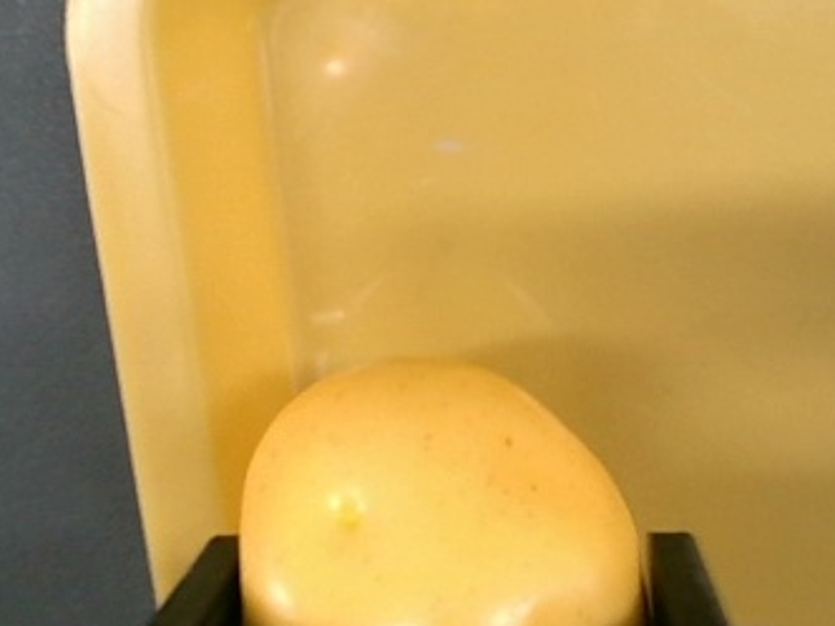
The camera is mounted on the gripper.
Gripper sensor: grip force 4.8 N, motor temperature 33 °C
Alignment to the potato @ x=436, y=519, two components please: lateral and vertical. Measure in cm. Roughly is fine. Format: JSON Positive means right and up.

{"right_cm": 0, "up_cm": 3}

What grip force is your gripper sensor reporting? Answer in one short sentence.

My gripper sensor reports a grip force of 4.8 N.

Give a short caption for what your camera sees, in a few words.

Rounded yellow object over a yellow tray

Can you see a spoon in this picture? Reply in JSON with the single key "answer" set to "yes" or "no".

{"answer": "no"}

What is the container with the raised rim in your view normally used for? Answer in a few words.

Holding or carrying things

